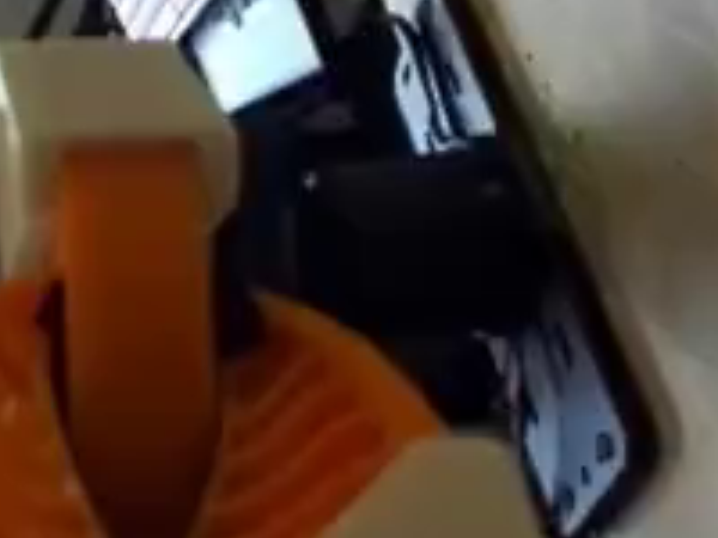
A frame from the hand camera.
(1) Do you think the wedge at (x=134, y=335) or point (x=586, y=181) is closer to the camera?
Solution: wedge at (x=134, y=335)
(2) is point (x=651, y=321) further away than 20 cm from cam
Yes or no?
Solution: Yes
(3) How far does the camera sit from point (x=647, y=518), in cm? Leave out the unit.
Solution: 41
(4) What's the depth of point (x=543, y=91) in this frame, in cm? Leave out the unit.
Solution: 43
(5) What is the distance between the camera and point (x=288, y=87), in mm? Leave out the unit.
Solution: 784
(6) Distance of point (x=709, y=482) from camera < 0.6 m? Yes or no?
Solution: Yes
